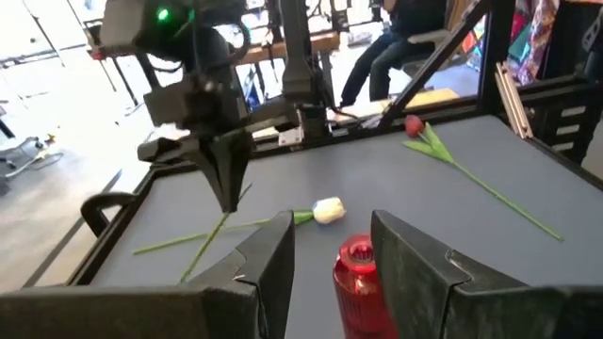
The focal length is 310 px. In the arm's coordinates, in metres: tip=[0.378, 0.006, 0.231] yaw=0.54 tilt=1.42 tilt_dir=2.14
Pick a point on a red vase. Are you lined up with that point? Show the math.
Red vase: at (356, 273)
Spot straight below the gripper: below the image
Error right in the image ~ 0.007 m
Error up in the image ~ 0.073 m
Image right, in the arm's axes = (cos(yaw), sin(yaw)) = (cos(0.54), sin(0.54)) = (0.858, 0.514)
Image up, in the arm's axes = (-sin(yaw), cos(yaw)) = (-0.514, 0.858)
Move = error right * image right + error up * image up = 0.007 * (0.858, 0.514) + 0.073 * (-0.514, 0.858) = (-0.032, 0.066) m
New position = tip + move = (0.378, 0.006) + (-0.032, 0.066) = (0.346, 0.072) m
Distance to move = sqrt((-0.032)**2 + 0.066**2) = 0.073 m
Lined up (within 0.02 m)? 0.073 >= 0.02, so no
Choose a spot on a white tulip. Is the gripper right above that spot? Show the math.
White tulip: at (328, 211)
Spot straight below the gripper: below the image
Error right in the image ~ -0.014 m
Error up in the image ~ 0.271 m
Image right, in the arm's axes = (cos(yaw), sin(yaw)) = (cos(0.54), sin(0.54)) = (0.858, 0.514)
Image up, in the arm's axes = (-sin(yaw), cos(yaw)) = (-0.514, 0.858)
Move = error right * image right + error up * image up = -0.014 * (0.858, 0.514) + 0.271 * (-0.514, 0.858) = (-0.151, 0.225) m
New position = tip + move = (0.378, 0.006) + (-0.151, 0.225) = (0.227, 0.231) m
Distance to move = sqrt((-0.151)**2 + 0.225**2) = 0.271 m
Lined up (within 0.02 m)? 0.271 >= 0.02, so no
